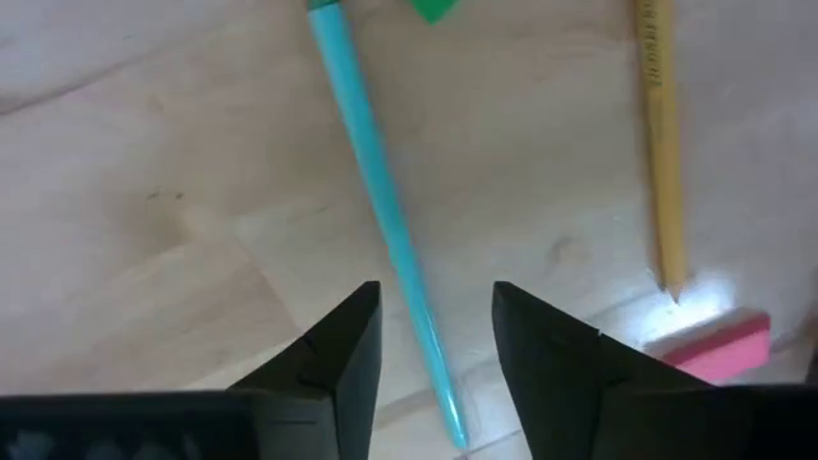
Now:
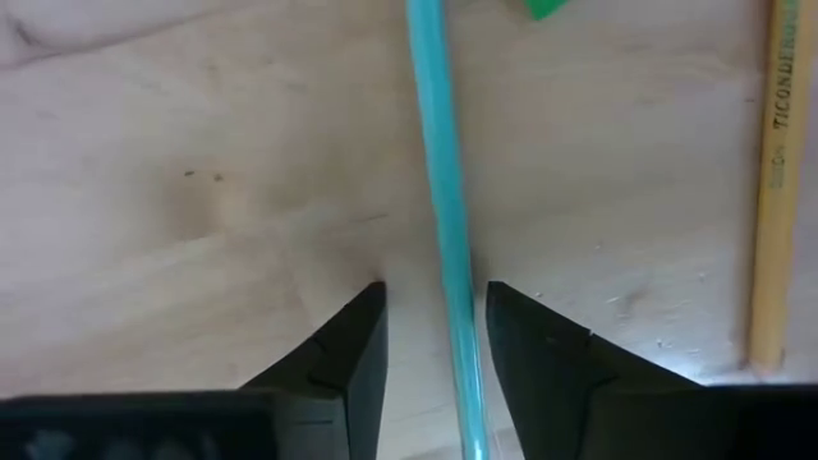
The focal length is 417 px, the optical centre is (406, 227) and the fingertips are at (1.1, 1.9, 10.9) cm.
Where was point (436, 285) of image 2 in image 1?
[385, 264]
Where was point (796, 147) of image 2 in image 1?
[672, 102]
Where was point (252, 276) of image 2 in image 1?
[224, 275]
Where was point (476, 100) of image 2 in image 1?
[391, 97]
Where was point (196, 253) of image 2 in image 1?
[171, 262]
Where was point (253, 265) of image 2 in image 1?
[223, 265]
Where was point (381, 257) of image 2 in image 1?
[332, 243]
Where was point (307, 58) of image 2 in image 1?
[237, 82]
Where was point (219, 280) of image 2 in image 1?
[195, 282]
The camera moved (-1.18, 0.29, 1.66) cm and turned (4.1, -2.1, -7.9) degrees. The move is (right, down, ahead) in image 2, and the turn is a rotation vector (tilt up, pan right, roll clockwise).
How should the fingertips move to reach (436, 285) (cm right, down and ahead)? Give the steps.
Same point in image 1: (385, 264)
Lens distortion: small
Without the rotation = (385, 264) rotated by (-4.1, 2.1, 7.9) degrees = (393, 292)
Parallax in x = 393 - 436 = -43 px
Pixels from centre = 393 - 406 = -13 px
Depth = (focal length · move right - pixels from centre · move ahead) / parallax = (417 · (-1.18) - (-13) · 1.66) / (-43) = (-492.06 - (-21.58)) / (-43) = -470.48 / (-43) = 10.9 cm
Right of the camera = (x - centre x) · depth / focal length = (436 - 406) · 10.9 / 417 = 0.8 cm
Down from the camera = (y - centre y) · depth / focal length = (285 - 227) · 10.9 / 417 = 1.5 cm
Offset = (right, down, depth) - fingertips = (0.8, 1.5, 10.9) - (1.1, 1.9, 10.9) = (-0.3, -0.4, 0.0) cm
Is that point where the fingertips would close? yes
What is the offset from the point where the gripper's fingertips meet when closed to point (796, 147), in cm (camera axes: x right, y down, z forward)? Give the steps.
Same point in image 1: (672, 102)
Lens distortion: small
Without the rotation = (672, 102) rotated by (-4.1, 2.1, 7.9) degrees = (702, 170)
Parallax in x = 702 - 796 = -94 px
Pixels from centre = 702 - 406 = 296 px
Depth = (focal length · move right - pixels from centre · move ahead) / parallax = (417 · (-1.18) - 296 · 1.66) / (-94) = (-492.06 - 491.36) / (-94) = -983.42 / (-94) = 10.5 cm
Right of the camera ≈ 10.0 cm
Down from the camera ≈ -2.0 cm
Offset = (right, down, depth) - fingertips = (10.0, -2.0, 10.5) - (1.1, 1.9, 10.9) = (8.9, -3.9, -0.4) cm
Is that point where the fingertips would close? no
